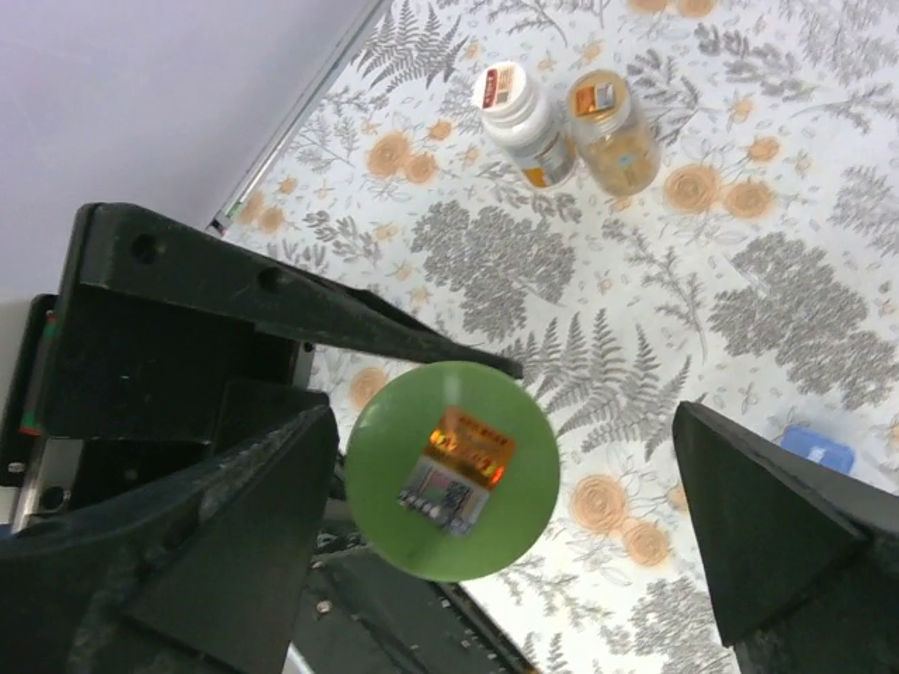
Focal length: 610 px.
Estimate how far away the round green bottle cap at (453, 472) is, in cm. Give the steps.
Real size ≈ 4.9 cm
Edge pixels: (453, 362), (453, 582)
Size in pixels = 582 − 362 = 220 px
Distance from the camera = focal length × real size ÷ size in pixels = 610 × 4.9 ÷ 220 = 13.6 cm
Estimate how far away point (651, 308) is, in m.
0.440
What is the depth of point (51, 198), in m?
0.575
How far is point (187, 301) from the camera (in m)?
0.159
